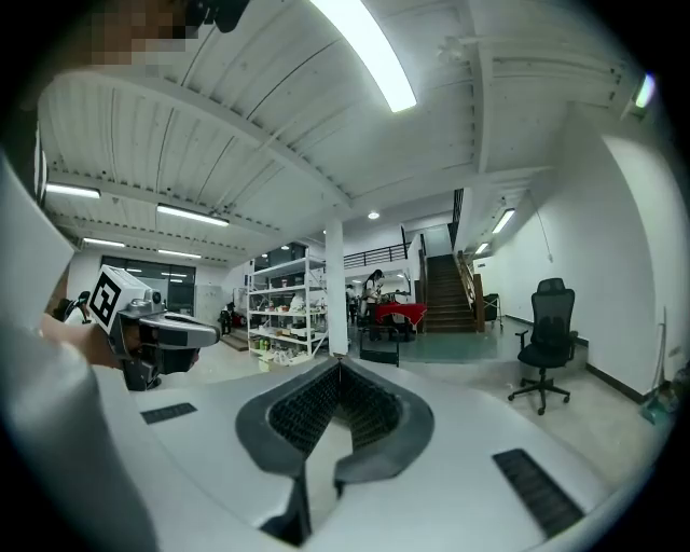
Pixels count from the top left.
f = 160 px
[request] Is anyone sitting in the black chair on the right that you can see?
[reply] No, the black chair on the right is empty.
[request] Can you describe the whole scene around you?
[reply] I'm in a large, white-walled indoor space with a ribbed ceiling and long strip lights, seen through a fisheye lens with my gripper jaws in the foreground. White shelves full of items stand near a pillar in the middle, with a staircase and a person near something red behind them. A black office chair is on the right, and on the left is a hand-held device with a black-and-white square marker.
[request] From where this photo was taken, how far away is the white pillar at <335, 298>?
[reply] 2.59 metres
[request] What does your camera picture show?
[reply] It shows a fisheye view of a bright workshop-like room with shelves, a staircase and a black chair, seen past my gripper jaws.
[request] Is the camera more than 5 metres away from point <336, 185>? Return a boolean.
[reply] False
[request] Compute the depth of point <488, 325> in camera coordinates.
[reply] 3.09 metres
